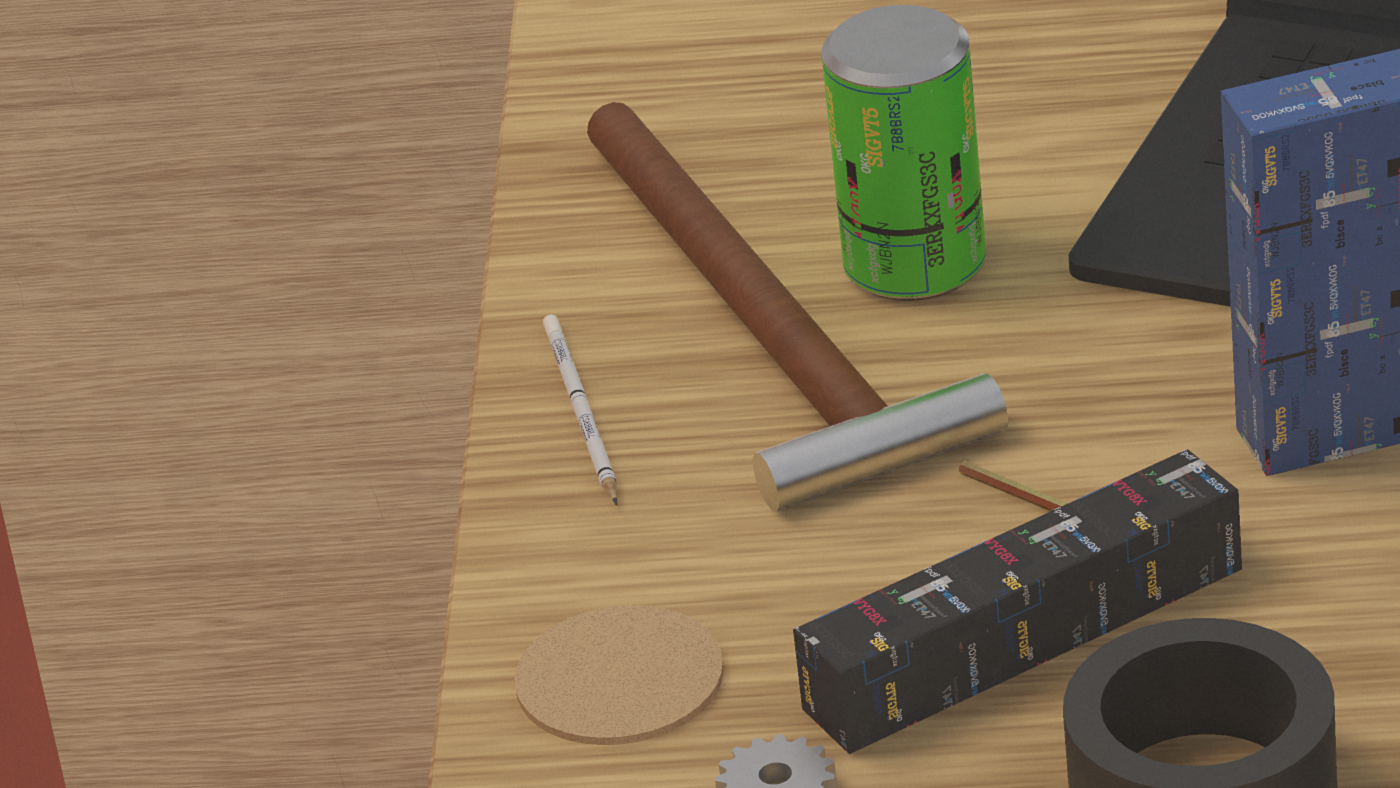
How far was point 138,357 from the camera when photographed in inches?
133.90

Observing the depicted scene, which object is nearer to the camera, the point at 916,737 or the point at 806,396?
the point at 916,737

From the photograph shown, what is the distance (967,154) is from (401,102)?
149.3 centimetres

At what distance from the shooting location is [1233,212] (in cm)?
204.1

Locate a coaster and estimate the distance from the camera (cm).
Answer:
(619,675), 201.7 cm

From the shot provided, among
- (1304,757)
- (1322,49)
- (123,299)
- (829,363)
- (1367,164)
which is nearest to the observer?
(1304,757)

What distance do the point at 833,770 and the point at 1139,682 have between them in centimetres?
12.7

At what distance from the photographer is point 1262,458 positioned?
6.847 ft

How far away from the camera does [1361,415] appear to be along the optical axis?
208.3cm

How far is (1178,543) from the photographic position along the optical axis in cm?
201.0

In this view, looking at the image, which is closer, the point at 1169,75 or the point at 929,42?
the point at 929,42

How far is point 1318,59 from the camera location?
232.9cm

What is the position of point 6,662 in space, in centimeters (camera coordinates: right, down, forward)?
(-38.8, 15.0, 273.3)

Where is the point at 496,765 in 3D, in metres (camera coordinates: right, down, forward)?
(-0.083, 0.151, 1.984)

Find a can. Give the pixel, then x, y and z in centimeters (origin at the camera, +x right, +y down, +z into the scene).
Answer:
(904,152), at (9.1, -10.7, 217.1)

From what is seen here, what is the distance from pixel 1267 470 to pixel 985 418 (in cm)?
12.4

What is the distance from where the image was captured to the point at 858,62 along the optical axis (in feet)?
7.094

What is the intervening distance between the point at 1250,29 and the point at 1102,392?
286 mm

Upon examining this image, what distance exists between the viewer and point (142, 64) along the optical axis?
372.1 centimetres
